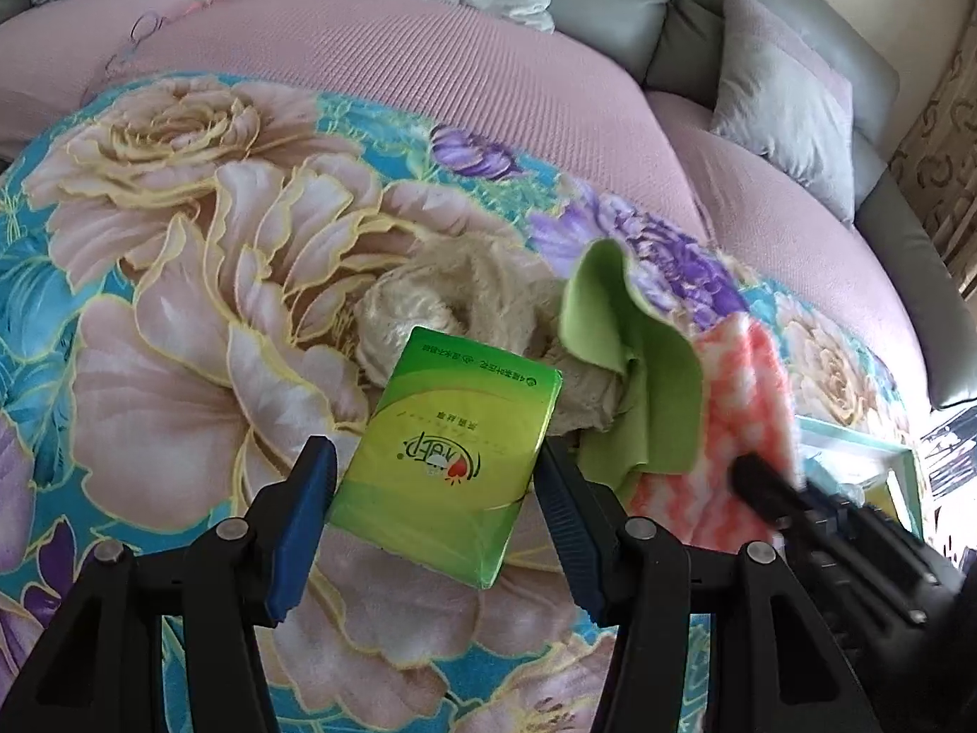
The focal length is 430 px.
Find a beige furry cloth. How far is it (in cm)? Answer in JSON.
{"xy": [477, 287], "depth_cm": 18.2}
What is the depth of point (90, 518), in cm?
12.2
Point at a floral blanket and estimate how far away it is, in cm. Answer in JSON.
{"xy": [128, 341], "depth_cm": 16.2}
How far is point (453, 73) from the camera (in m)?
0.385
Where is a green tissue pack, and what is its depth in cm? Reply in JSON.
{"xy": [439, 475], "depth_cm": 10.5}
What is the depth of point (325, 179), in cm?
24.4
